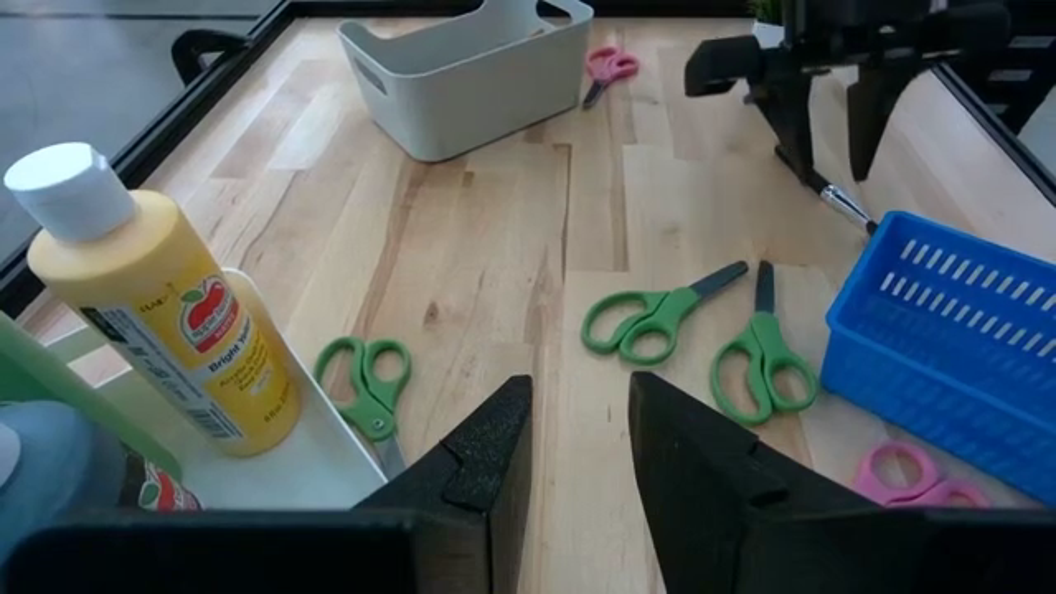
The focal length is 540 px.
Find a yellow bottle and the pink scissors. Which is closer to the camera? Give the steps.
Yellow bottle: pixel (122, 261), depth: about 18.0 cm
Pink scissors: pixel (611, 63), depth: about 55.6 cm
Compare the depths: 18.0 < 55.6
Answer: yellow bottle
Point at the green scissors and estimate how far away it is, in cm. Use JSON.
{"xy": [669, 306], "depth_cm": 33.3}
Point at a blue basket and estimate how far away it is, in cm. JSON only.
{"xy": [941, 353], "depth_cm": 31.1}
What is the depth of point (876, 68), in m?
0.350
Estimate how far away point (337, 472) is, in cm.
27.1
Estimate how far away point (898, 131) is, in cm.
46.7
